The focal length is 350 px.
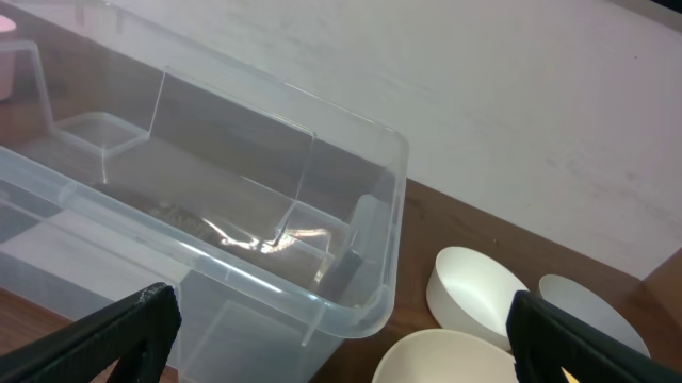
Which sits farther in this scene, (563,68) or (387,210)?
(563,68)

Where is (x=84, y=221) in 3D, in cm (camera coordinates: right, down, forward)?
(-12.2, 1.5, 16.5)

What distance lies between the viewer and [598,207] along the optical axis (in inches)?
22.84

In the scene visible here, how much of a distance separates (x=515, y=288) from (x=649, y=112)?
367mm

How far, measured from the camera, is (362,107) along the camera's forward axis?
1.834 ft

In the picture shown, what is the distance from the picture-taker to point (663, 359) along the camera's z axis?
0.448 m

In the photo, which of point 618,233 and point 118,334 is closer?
point 118,334

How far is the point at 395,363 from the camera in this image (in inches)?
9.10

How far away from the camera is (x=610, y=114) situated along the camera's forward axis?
20.16 inches

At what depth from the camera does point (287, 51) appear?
543 millimetres

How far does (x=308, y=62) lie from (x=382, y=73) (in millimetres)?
117

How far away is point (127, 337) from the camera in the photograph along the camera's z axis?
0.075m

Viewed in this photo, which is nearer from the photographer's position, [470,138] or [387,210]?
[387,210]

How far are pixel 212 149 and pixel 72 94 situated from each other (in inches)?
6.12

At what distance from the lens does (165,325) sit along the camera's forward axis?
9.1 cm

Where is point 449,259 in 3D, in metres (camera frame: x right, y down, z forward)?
(0.127, 0.079, 0.394)

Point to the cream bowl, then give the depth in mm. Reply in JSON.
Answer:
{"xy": [448, 360], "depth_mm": 258}
